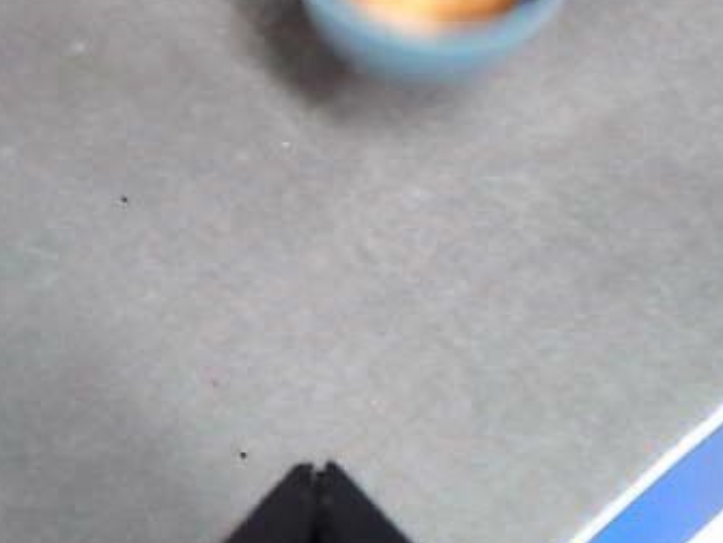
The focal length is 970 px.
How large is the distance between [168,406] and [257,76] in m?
0.193

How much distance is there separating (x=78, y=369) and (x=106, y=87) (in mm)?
165

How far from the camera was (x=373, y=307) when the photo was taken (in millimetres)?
452

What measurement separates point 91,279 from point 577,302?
0.745ft

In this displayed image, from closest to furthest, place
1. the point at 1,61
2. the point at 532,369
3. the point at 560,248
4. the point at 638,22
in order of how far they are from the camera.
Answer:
the point at 532,369, the point at 560,248, the point at 1,61, the point at 638,22

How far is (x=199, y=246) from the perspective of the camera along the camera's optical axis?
0.464 metres

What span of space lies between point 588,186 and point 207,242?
191 millimetres

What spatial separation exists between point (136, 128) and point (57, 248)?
8.1cm

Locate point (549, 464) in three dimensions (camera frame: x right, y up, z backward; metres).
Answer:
(0.080, -0.082, -0.417)

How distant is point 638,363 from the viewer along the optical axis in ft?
1.458

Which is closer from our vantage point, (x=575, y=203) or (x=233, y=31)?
(x=575, y=203)

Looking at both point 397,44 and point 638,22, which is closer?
point 397,44

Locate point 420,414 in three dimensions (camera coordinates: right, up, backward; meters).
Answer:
(0.026, -0.063, -0.426)

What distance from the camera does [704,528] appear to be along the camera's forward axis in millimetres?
404

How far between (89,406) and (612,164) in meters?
0.282

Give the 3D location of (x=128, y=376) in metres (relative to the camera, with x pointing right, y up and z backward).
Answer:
(-0.104, -0.046, -0.428)

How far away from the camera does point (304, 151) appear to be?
19.55 inches

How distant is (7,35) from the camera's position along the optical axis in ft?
1.735

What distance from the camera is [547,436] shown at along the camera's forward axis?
42.4 cm

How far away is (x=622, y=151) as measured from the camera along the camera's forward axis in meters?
0.507

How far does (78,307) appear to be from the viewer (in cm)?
44.4

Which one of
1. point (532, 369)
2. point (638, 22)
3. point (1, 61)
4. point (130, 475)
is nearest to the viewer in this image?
point (130, 475)

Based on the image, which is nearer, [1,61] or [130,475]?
[130,475]
